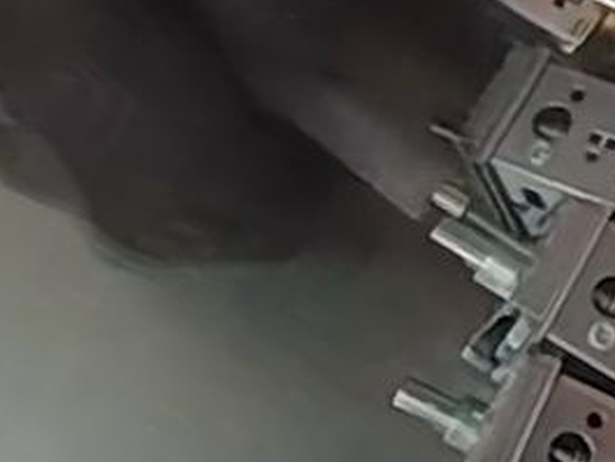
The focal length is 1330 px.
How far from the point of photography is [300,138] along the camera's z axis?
0.713 feet

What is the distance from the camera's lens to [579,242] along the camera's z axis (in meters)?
0.205

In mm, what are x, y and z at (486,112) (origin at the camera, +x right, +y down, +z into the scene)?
(31, -20, 225)

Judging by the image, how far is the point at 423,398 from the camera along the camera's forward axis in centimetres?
22.2

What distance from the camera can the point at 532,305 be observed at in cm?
20.2

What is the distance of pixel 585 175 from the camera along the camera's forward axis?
0.700ft

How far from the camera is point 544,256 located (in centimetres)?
20.3

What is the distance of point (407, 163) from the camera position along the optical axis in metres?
0.207

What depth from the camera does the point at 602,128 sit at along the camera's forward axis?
217mm

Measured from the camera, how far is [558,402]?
204 mm

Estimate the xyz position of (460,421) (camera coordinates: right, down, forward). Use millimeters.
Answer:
(25, 31, 218)

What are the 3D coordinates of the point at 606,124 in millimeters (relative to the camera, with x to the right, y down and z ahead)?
(50, -18, 217)
